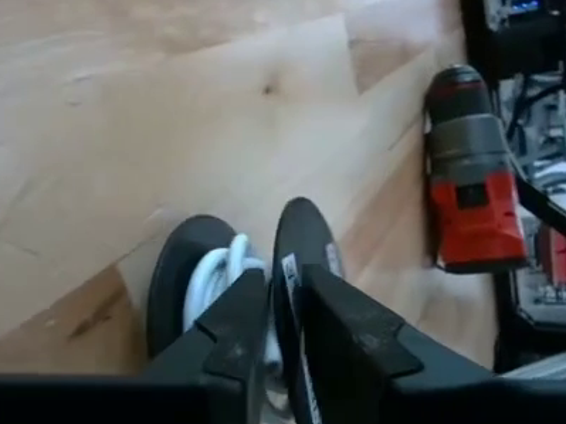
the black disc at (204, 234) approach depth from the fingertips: 3 cm
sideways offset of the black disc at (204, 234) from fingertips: 2 cm to the left
